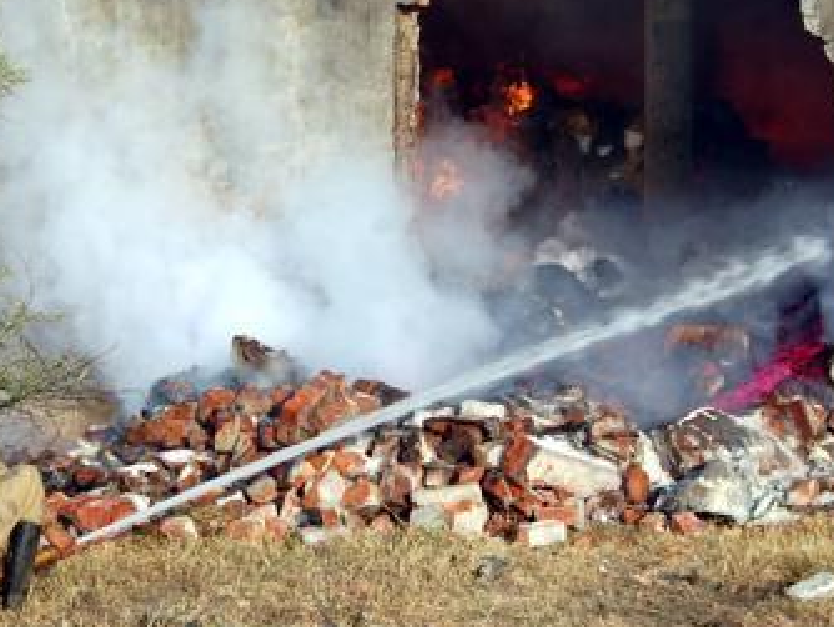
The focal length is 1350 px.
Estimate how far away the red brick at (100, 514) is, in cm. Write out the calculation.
Endpoints: (61, 517), (139, 504)
True size ≈ 35.2 cm
Size in the image = √((139 - 61)² + (517 - 504)²) = 79 px
Distance from the camera = focal length · true size / size in the image = 1350 · 35.2 / 79 = 601.5 cm
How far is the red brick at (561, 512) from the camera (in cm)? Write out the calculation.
Endpoints: (535, 511), (586, 522)
True size ≈ 23.1 cm
Size in the image = √((586 - 535)² + (522 - 511)²) = 52 px
Distance from the camera = focal length · true size / size in the image = 1350 · 23.1 / 52 = 599.7 cm
